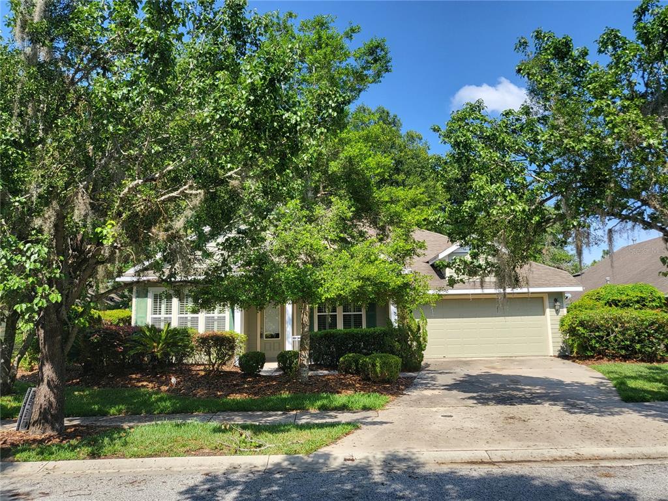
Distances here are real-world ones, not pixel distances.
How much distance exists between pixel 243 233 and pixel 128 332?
733cm

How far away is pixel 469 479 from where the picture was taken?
567cm

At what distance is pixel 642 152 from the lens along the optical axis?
25.8 feet

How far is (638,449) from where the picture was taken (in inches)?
259

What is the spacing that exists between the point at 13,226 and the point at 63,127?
6.03ft

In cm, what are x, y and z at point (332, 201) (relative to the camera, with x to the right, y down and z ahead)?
(-5, -137, 1302)

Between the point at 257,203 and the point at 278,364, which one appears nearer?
the point at 257,203

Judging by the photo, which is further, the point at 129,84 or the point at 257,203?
the point at 257,203

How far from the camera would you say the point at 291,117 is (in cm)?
715

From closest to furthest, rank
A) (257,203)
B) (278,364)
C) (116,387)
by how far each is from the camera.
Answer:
(257,203) < (116,387) < (278,364)

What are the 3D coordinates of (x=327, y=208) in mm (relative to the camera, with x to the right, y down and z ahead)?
(-184, -1248, 13922)

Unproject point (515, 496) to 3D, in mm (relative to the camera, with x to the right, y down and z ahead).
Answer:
(1973, 2684, 5113)

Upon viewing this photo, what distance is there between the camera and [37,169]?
7.04 meters

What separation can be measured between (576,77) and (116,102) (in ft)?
28.9

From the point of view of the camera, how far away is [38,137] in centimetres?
749

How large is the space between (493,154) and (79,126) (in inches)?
293

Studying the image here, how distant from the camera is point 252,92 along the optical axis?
7.01 metres

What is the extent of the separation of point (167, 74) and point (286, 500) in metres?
6.14

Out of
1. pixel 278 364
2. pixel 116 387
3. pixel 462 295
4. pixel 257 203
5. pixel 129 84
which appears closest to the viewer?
pixel 129 84

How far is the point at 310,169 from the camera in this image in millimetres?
8703

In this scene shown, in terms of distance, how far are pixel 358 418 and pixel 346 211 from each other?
16.8 feet

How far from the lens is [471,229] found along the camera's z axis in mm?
10156

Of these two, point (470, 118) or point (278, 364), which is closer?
point (470, 118)
